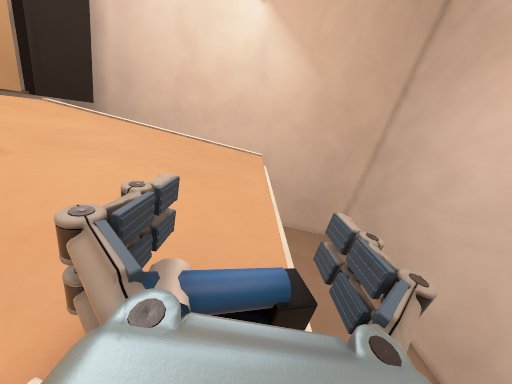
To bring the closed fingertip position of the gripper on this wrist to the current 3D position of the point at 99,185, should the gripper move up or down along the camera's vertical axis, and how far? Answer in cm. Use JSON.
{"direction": "up", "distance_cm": 3.5}

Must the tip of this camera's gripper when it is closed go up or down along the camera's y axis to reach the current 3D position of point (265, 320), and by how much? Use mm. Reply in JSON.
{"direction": "down", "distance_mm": 79}

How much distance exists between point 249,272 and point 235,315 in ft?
0.12

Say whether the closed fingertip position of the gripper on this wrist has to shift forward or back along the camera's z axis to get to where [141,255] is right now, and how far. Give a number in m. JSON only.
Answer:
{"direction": "back", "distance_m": 0.044}

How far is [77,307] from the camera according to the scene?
0.238 feet

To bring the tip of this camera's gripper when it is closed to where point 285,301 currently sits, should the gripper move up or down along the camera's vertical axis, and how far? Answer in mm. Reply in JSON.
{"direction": "down", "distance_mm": 61}

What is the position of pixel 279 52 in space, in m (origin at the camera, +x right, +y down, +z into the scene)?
(0.205, -1.217, 1.593)

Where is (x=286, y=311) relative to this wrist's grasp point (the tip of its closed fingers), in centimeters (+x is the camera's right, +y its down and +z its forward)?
(2.6, 6.7, -0.9)

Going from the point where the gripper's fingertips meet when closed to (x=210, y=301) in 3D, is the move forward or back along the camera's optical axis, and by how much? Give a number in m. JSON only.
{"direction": "back", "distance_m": 0.027}

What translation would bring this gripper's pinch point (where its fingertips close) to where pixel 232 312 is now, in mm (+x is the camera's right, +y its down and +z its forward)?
(-14, 63, -16)

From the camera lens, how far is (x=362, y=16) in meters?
1.51

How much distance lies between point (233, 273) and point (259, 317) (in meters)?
0.04

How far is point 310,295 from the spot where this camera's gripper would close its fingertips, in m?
0.08

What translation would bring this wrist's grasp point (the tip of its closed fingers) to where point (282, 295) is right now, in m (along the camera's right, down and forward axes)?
(0.023, 0.056, -0.007)

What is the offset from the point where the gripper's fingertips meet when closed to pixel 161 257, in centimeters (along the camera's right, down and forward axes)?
(-10.9, 5.4, 6.8)

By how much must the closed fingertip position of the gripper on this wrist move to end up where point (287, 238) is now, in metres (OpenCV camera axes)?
(0.340, 0.475, 1.810)

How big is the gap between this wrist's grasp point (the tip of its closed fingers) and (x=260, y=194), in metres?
0.35

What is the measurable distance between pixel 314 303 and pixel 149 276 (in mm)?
125

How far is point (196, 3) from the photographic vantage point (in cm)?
147.4

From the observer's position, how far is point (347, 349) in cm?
5.0
